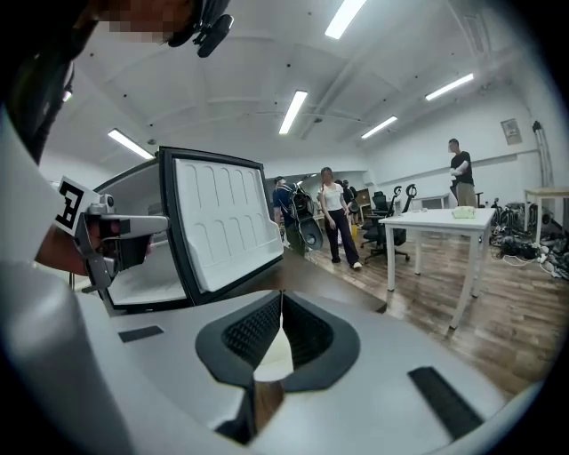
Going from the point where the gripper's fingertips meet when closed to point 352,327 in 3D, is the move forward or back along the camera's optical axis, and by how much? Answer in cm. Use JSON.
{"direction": "back", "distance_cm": 5.7}

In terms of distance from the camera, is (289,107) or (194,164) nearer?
(194,164)

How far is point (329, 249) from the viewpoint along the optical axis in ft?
9.46

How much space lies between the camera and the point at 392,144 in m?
3.35

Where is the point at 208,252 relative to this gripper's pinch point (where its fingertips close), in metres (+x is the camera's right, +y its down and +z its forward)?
(-0.219, 0.031, 0.253)

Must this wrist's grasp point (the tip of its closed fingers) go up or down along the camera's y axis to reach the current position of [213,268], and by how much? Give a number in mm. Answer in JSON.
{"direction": "down", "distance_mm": 64}

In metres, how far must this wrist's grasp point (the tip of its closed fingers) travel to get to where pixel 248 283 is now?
0.42

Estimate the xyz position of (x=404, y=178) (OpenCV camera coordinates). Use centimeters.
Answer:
(398.5, -153.9, 344.2)

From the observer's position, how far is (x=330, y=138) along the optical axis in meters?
4.09

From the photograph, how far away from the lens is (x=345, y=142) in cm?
426.2

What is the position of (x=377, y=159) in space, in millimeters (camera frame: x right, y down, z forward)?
(3432, -2417, 4120)

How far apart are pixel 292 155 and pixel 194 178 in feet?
13.38

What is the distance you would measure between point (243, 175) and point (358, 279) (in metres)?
1.74

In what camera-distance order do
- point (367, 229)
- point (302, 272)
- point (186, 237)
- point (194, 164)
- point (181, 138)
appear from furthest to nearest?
point (181, 138), point (367, 229), point (302, 272), point (194, 164), point (186, 237)

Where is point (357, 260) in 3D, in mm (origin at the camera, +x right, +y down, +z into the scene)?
(1100, 552, 1844)

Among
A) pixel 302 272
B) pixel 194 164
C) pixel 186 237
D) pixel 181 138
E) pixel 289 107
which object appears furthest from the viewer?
pixel 181 138

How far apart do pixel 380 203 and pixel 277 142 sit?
3.99 m

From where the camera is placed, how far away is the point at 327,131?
3.77m

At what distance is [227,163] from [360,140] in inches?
227.53

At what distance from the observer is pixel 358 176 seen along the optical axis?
4889mm

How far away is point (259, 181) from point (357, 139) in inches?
218.80

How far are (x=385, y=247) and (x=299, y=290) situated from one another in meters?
2.15

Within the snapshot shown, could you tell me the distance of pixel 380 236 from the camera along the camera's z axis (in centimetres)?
164.6

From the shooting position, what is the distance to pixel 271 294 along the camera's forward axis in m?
0.10

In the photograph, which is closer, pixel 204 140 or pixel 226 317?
pixel 226 317

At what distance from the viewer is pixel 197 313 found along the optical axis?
5.6 centimetres

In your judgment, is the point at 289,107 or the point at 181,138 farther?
the point at 181,138
